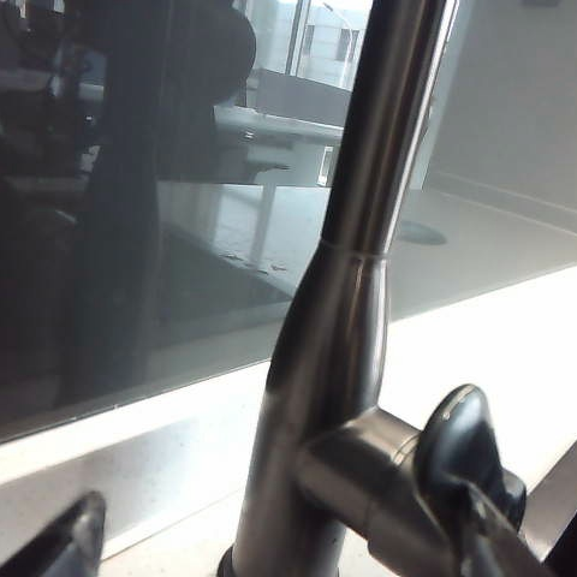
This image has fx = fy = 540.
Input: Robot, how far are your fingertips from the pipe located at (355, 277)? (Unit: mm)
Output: ~89mm
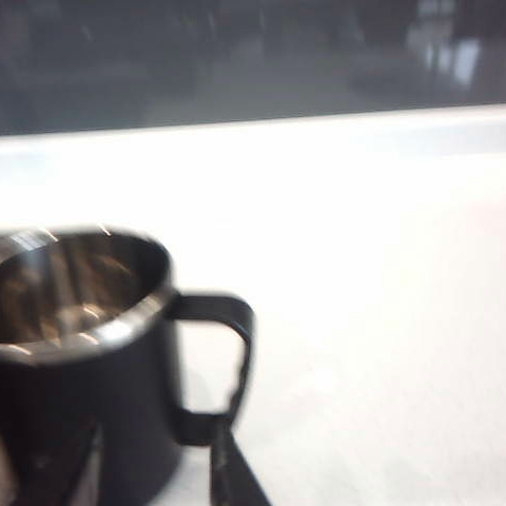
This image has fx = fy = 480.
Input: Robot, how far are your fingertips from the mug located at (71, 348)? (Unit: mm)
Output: ~72mm
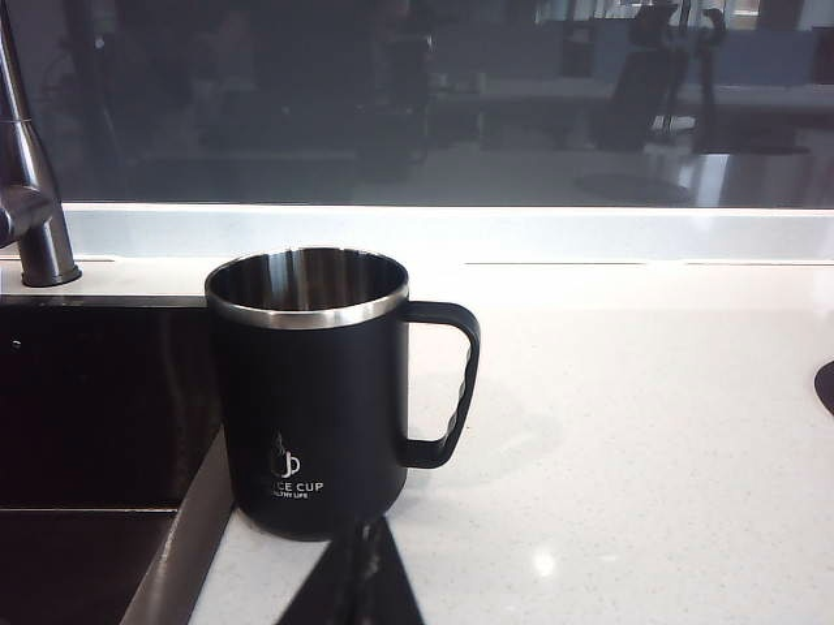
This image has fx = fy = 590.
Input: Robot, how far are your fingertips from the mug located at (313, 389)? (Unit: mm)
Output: ~132mm
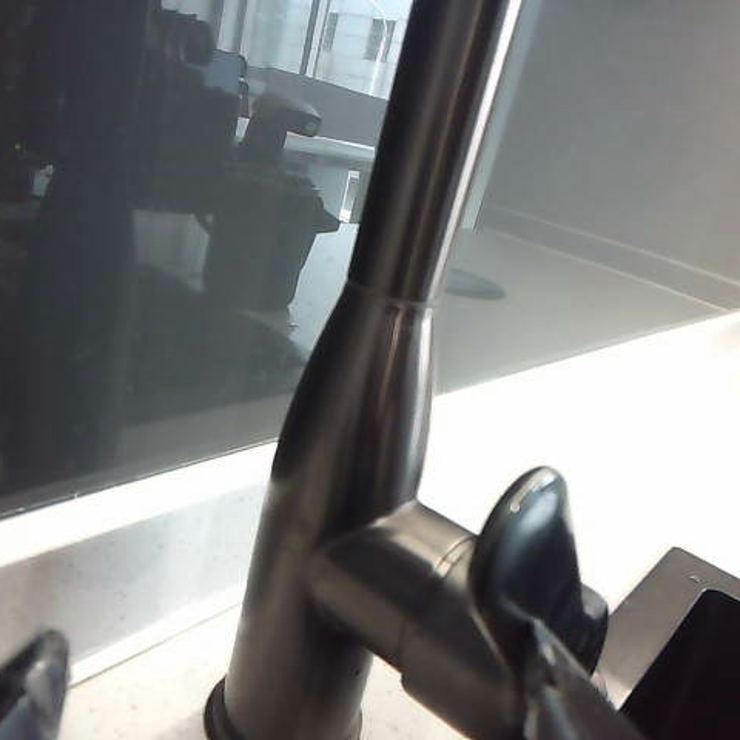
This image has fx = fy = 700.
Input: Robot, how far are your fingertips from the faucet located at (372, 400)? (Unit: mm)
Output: ~83mm
